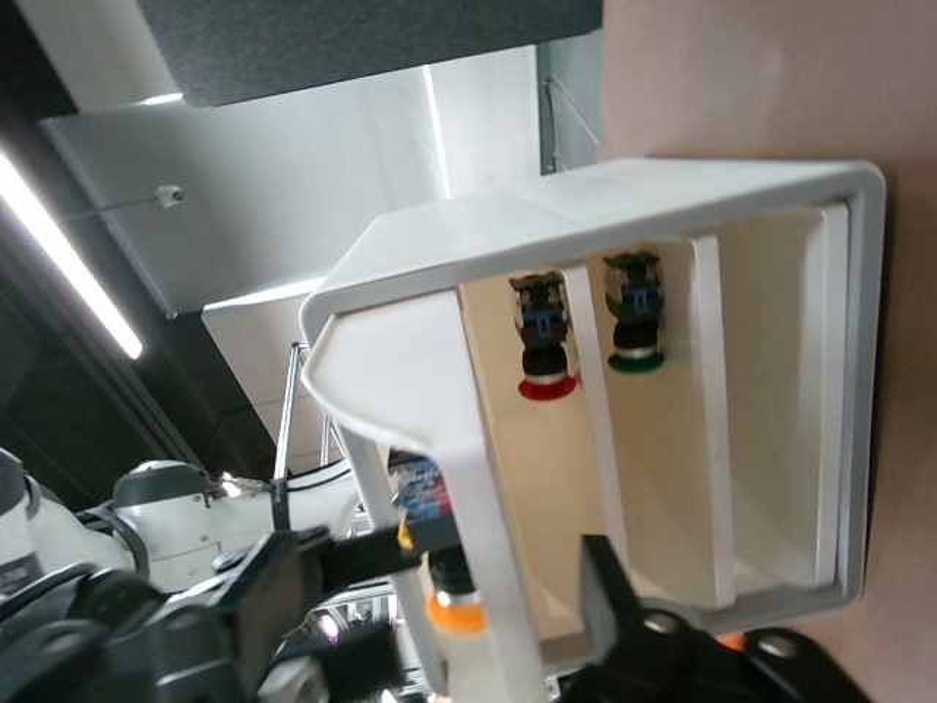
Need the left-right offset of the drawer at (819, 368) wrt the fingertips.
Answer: Roughly 21.0 cm to the right for the drawer at (819, 368).
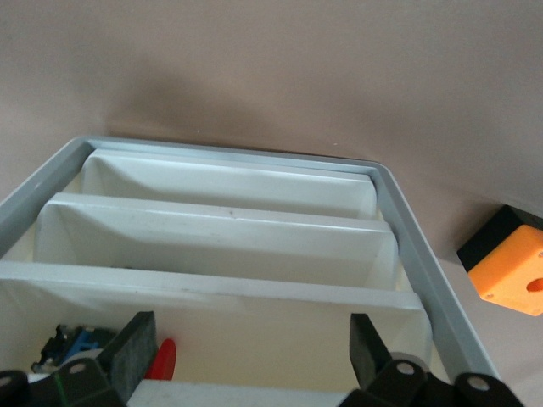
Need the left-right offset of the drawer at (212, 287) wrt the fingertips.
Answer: Roughly 2.5 cm to the left for the drawer at (212, 287).
